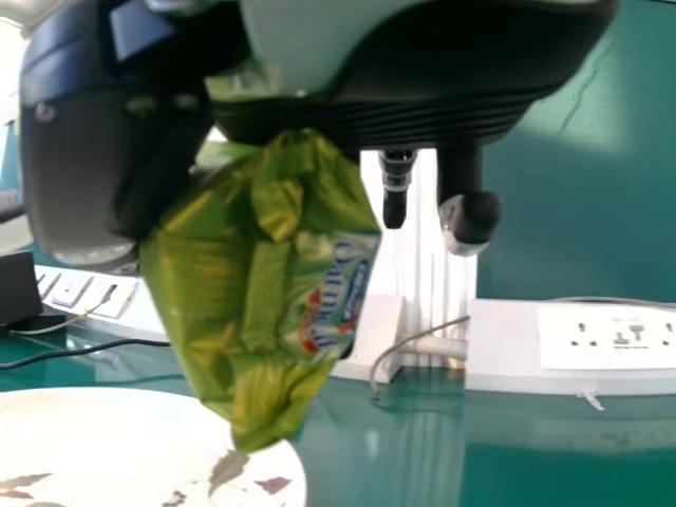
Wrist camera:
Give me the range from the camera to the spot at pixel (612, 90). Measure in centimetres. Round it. ~50 cm.
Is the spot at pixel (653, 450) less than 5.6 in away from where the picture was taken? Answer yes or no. No.
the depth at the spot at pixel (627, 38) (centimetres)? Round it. ~49 cm.
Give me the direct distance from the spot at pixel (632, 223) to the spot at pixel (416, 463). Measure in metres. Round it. ~0.44 m.
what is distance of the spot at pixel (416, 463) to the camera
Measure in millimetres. ~290 mm.
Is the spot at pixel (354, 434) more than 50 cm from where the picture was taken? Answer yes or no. No.
